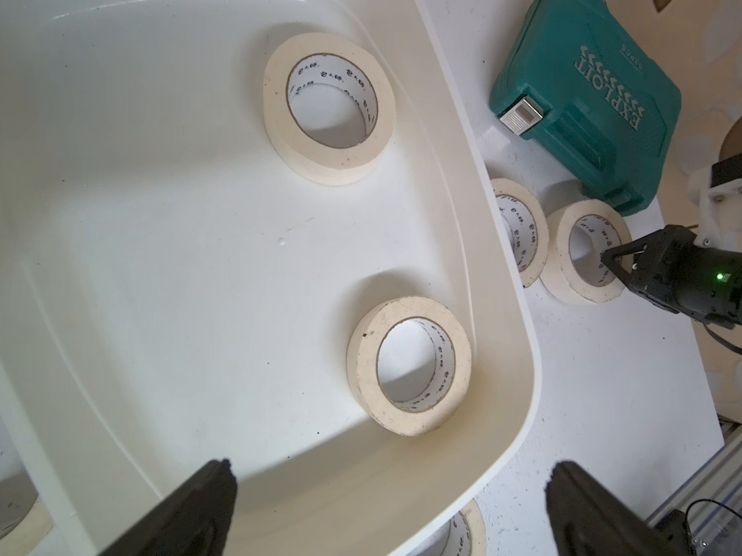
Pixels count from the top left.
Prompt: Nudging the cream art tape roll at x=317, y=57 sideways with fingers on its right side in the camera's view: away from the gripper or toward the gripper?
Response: away from the gripper

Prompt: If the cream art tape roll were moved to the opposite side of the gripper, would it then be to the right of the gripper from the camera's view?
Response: yes

